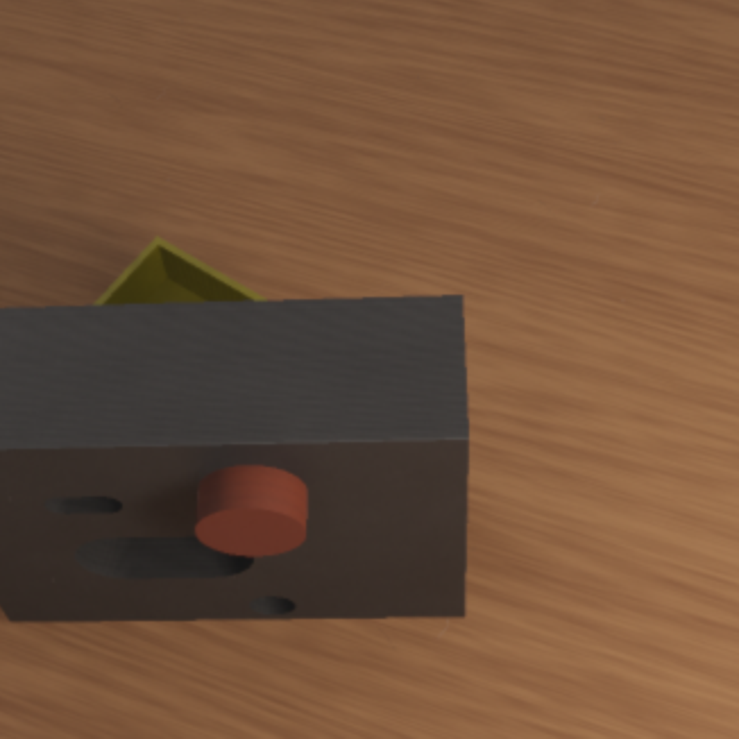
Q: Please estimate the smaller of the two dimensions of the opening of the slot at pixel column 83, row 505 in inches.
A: Approximately 0.5 inches.
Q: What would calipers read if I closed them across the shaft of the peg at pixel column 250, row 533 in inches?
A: Approximately 1.5 inches.
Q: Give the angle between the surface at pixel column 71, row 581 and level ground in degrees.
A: Approximately 90 deg.
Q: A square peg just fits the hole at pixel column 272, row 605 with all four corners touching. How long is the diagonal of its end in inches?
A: Approximately 0.7 inches.
